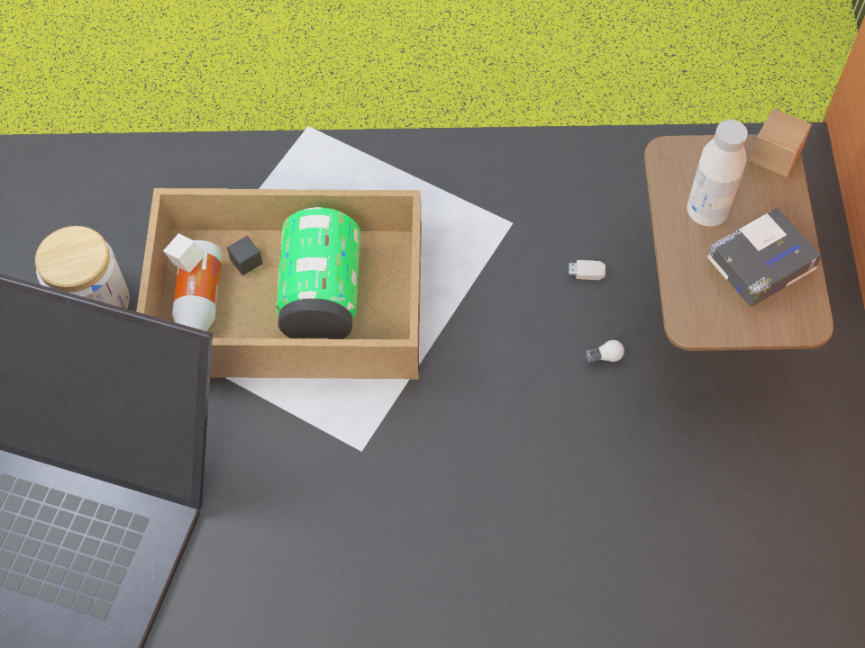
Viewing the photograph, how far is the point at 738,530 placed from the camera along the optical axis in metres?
1.362

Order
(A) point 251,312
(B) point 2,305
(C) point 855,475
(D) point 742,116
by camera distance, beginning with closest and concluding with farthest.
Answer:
(B) point 2,305, (C) point 855,475, (A) point 251,312, (D) point 742,116

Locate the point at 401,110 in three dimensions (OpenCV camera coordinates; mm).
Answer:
(-61, -418, 2582)

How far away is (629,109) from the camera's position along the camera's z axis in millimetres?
2580

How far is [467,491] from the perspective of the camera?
4.544 feet

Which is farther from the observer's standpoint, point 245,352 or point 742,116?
point 742,116

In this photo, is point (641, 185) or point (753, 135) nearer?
point (753, 135)

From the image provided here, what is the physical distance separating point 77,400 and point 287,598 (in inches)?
11.44

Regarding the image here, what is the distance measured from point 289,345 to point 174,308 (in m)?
0.153

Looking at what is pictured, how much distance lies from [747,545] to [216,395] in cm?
58.4

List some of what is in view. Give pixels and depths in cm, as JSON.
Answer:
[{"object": "box", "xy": [764, 256], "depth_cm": 134.0}, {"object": "plug", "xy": [587, 270], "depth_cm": 150.4}]

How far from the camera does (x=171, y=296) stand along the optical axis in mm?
1500

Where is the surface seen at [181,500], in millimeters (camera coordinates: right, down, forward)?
(-259, 183, 1364)

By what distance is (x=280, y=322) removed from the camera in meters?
1.420

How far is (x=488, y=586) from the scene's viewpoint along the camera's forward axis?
4.379 feet

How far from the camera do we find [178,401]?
1.298m

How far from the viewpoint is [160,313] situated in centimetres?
148.9

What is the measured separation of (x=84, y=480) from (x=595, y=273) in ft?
1.981
